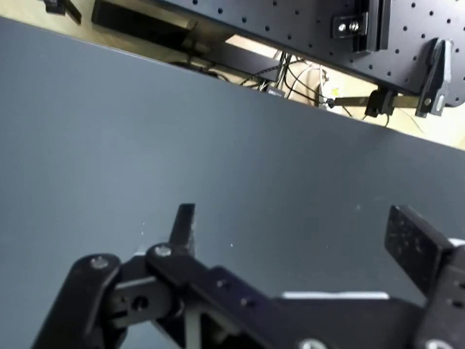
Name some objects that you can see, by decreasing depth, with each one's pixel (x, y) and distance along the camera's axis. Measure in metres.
black metal bracket: [434, 93], 0.512 m
black metal bracket: [368, 28], 0.466 m

